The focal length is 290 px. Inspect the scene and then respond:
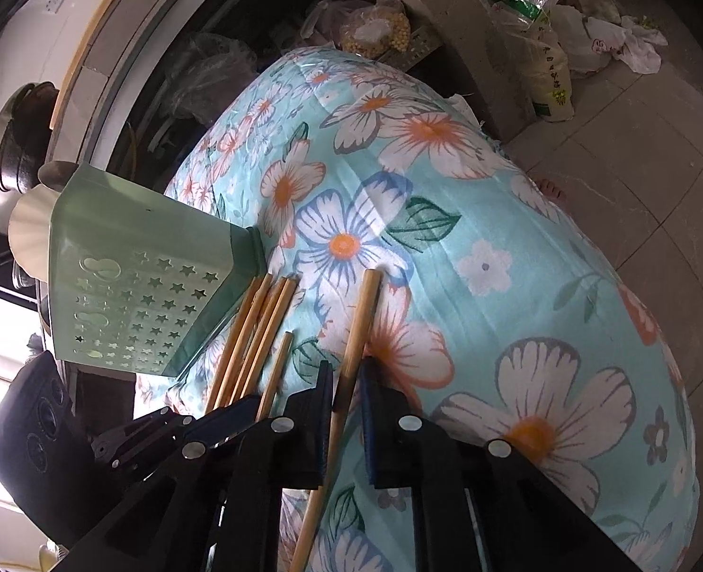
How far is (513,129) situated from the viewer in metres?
0.556

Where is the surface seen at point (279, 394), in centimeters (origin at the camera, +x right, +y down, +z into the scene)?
(-3.8, 5.7, 14.3)

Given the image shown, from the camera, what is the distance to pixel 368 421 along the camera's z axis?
81 mm

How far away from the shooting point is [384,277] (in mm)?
114

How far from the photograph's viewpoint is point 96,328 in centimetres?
15.5

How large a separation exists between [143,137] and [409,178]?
89.9 cm

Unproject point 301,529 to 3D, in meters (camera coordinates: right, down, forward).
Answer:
(-0.023, 0.116, 0.102)

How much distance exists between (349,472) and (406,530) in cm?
3.6

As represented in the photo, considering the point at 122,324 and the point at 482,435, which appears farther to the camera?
the point at 122,324

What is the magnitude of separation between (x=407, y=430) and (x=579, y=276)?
71 millimetres

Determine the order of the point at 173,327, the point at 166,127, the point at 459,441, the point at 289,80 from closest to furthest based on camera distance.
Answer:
the point at 459,441
the point at 173,327
the point at 289,80
the point at 166,127

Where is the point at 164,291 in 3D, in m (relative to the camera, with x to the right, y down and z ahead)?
(-0.122, 0.002, 0.162)

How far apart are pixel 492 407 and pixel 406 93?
17.7 cm

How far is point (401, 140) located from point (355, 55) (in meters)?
0.225

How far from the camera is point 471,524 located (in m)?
0.041

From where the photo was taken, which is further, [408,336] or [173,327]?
[173,327]

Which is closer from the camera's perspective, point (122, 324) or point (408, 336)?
point (408, 336)

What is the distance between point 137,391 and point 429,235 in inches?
16.89

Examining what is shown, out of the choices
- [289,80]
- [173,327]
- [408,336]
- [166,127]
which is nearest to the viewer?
[408,336]

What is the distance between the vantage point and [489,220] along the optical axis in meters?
0.090

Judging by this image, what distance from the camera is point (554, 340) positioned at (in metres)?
0.071

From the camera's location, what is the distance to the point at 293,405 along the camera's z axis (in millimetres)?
91

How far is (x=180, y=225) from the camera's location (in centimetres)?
15.3
